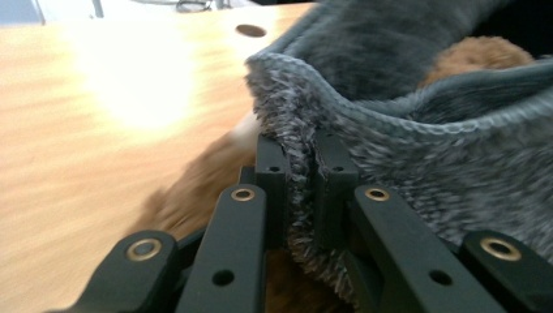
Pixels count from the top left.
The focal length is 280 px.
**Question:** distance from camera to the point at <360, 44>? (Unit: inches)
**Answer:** 6 in.

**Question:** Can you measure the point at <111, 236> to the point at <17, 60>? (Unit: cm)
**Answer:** 25 cm.

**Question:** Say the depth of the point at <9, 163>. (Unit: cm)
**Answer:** 22 cm.

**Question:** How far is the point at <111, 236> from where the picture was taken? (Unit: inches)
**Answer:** 8 in.

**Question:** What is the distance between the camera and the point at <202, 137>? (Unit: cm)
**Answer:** 27 cm.

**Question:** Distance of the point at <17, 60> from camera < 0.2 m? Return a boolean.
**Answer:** False

